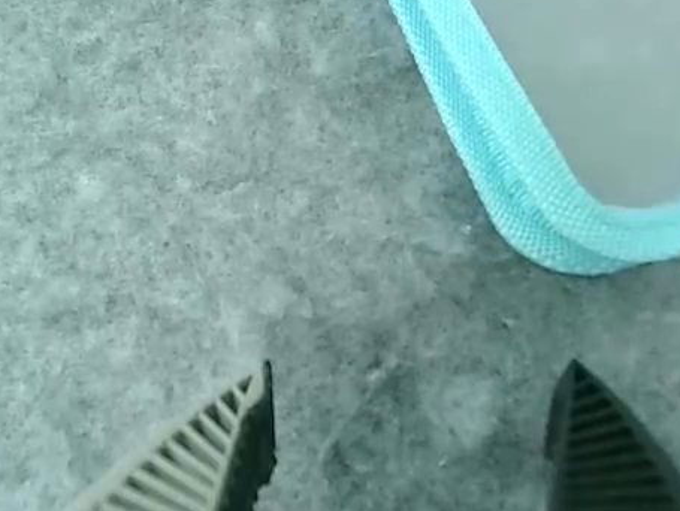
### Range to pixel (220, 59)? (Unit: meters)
0.184 m

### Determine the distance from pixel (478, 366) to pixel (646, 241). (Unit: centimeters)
4.4 cm

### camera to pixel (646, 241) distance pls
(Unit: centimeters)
14.2 cm

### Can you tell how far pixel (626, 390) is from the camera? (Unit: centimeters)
14.6 cm

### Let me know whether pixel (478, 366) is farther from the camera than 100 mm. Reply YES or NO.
YES

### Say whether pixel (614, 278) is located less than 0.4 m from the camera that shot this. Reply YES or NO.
YES

